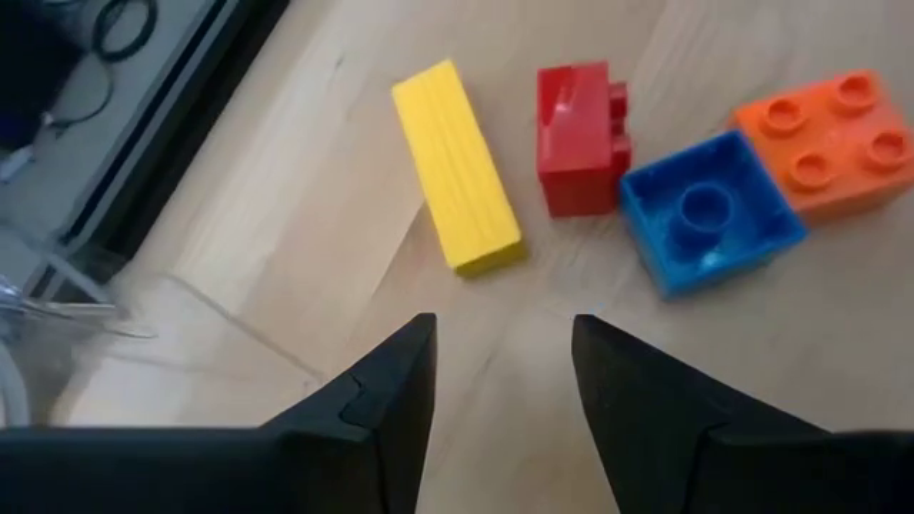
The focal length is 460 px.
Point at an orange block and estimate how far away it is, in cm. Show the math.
Pixel: (827, 136)
Edge pixels: (808, 85), (852, 214)
Size in the image = √((852 - 808)² + (214 - 85)²) = 136 px
True size ≈ 3.3 cm
Depth = focal length × true size / size in the image = 460 × 3.3 / 136 = 11.2 cm
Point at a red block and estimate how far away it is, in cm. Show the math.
Pixel: (580, 140)
Edge pixels: (579, 64), (586, 215)
Size in the image = √((586 - 579)² + (215 - 64)²) = 151 px
True size ≈ 4.1 cm
Depth = focal length × true size / size in the image = 460 × 4.1 / 151 = 12.5 cm
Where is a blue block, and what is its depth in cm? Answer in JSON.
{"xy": [709, 227], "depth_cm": 11.1}
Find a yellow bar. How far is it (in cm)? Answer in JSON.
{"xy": [457, 169], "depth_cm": 13.9}
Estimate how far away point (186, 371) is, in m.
0.165
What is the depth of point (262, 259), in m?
0.169
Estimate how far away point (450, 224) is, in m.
0.135
